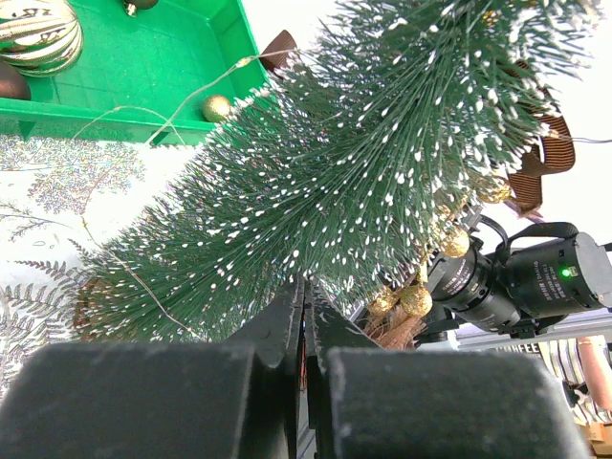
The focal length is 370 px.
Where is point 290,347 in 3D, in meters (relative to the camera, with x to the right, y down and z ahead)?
(-0.004, 0.023, 0.076)

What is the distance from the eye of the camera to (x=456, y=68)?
124mm

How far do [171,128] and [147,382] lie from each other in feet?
1.35

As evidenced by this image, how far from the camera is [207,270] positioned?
0.17m

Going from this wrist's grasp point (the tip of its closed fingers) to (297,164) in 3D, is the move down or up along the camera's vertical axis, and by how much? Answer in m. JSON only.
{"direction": "up", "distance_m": 0.047}

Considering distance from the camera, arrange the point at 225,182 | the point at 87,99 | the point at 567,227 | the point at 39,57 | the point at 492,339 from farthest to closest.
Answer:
1. the point at 492,339
2. the point at 87,99
3. the point at 39,57
4. the point at 567,227
5. the point at 225,182

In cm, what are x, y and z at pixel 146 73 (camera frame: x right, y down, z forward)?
(-19.4, -19.3, 44.6)

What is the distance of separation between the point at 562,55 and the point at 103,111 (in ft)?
1.16

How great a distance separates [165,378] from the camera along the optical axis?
0.105 feet

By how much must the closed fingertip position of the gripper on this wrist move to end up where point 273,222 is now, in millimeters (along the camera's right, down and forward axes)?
(-12, -24, 9)

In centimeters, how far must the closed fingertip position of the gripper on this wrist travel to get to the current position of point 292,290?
2.9

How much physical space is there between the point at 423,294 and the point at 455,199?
0.11m

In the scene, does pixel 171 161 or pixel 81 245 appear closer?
pixel 81 245

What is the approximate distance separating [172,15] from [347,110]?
1.619ft

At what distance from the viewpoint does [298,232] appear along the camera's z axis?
0.518 feet

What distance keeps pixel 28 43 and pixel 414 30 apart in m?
0.32

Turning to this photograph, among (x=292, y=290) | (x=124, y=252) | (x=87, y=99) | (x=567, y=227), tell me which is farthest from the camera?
(x=87, y=99)

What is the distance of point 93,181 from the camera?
0.36 metres

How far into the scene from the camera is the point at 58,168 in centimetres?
33.8

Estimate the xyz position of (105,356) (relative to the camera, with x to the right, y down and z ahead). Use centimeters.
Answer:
(-1.8, 1.1, 3.3)

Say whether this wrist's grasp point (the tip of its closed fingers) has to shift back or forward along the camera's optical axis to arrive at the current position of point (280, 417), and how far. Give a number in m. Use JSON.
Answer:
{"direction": "back", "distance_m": 0.093}

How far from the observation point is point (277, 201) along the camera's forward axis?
0.513 feet

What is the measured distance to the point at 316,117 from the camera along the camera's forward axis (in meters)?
0.15

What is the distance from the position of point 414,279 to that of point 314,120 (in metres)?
0.14

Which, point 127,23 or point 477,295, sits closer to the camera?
point 477,295

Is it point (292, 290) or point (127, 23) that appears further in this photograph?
point (127, 23)

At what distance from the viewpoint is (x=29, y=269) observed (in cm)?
29.6
